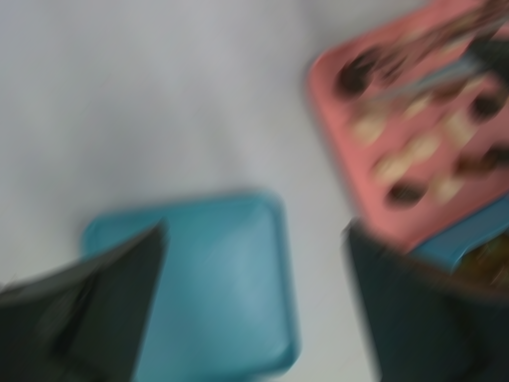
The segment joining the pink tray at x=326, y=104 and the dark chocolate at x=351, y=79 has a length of 33 mm.
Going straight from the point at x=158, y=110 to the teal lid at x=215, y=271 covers 163 mm.
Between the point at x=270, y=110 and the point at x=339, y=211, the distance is 127 mm.
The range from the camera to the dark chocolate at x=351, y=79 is 307 mm.
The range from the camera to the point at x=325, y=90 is 312 mm.
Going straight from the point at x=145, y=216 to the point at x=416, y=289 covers 256 mm.
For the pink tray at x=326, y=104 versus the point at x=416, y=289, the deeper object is the pink tray at x=326, y=104.
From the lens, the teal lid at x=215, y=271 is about 307 mm away.
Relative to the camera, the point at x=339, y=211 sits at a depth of 326 mm.
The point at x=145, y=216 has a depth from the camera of 292 mm.
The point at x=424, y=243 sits 331 mm from the camera.
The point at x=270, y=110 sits 307 mm from the camera.
